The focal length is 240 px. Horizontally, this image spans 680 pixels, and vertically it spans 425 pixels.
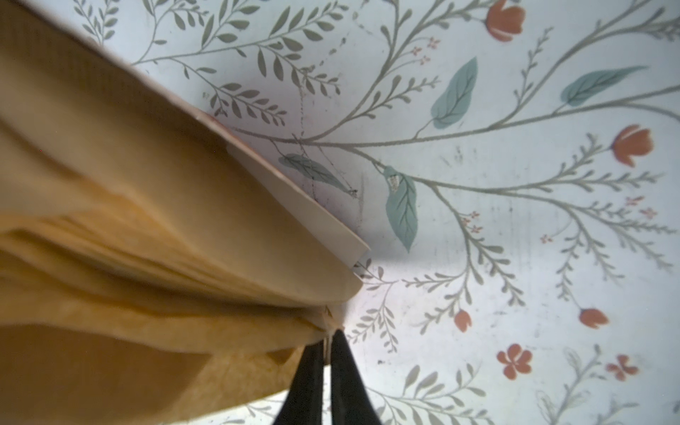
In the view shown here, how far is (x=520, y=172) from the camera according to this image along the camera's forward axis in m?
0.11

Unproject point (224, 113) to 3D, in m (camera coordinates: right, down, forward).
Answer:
(-0.055, -0.047, 0.127)

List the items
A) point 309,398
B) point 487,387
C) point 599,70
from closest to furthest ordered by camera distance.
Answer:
point 309,398 → point 599,70 → point 487,387

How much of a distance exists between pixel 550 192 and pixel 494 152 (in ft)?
0.10

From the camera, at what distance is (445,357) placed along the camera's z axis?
12.4cm

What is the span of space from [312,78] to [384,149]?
49 millimetres

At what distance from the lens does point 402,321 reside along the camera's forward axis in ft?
0.41

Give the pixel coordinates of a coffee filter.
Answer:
(258, 331)

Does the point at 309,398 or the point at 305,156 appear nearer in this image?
the point at 309,398

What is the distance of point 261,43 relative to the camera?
120 mm

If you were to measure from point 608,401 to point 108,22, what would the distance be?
31.4 cm

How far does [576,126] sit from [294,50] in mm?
133

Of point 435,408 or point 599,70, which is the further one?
point 435,408

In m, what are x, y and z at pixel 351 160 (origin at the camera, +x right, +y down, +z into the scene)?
(0.012, -0.022, 0.120)

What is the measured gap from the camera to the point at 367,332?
0.422 feet

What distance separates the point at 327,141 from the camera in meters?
0.12

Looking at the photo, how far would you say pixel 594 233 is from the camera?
4.26 inches

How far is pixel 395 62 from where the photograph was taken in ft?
0.37
